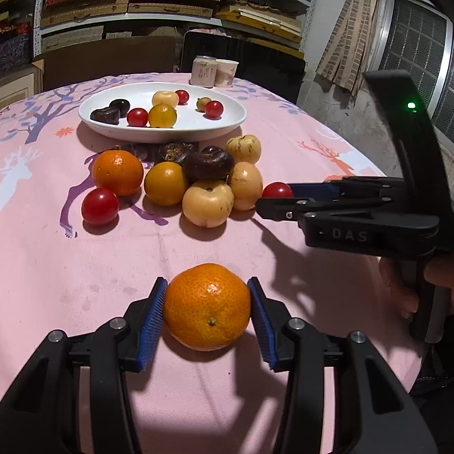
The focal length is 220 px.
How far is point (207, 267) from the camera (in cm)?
10.7
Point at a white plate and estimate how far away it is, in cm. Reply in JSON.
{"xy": [191, 122], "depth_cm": 29.3}
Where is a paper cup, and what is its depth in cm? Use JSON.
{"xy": [226, 66], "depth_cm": 45.8}
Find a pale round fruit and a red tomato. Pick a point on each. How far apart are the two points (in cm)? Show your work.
Pale round fruit: pixel (208, 200), depth ≈ 15.4 cm
Red tomato: pixel (100, 205), depth ≈ 14.4 cm
Gap in the image plane ≈ 8.0 cm
Depth gap = 15.4 - 14.4 = 1.0 cm
Distance = √(gap in the image plane² + depth gap²) = √(8.0² + 1.0²) = 8.1 cm
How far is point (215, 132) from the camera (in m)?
0.233
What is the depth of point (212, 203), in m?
0.154
